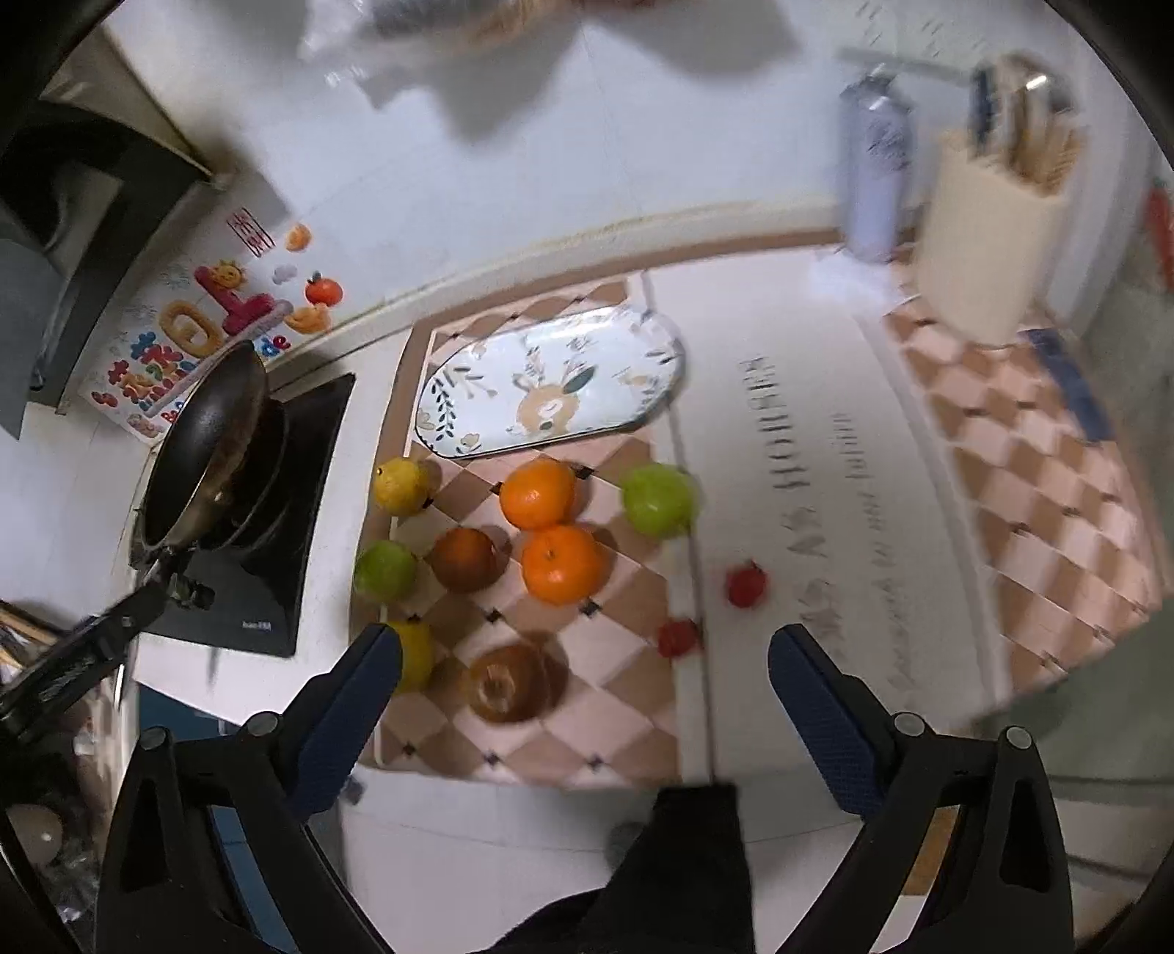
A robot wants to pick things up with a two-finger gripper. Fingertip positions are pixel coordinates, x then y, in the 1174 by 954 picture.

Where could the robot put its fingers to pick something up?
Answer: [[615, 523], [705, 493]]

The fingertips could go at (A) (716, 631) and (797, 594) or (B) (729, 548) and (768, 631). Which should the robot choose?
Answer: B

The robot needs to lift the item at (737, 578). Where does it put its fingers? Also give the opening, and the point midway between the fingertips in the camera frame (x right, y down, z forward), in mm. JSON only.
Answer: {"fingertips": [[712, 583], [778, 597]], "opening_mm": 51, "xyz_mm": [116, 67, 313]}

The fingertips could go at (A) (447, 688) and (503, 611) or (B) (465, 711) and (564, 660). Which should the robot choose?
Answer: B

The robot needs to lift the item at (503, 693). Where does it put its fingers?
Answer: [[506, 739], [517, 632]]

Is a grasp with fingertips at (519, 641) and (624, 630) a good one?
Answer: No

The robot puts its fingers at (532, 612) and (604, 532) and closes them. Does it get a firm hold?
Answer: Yes

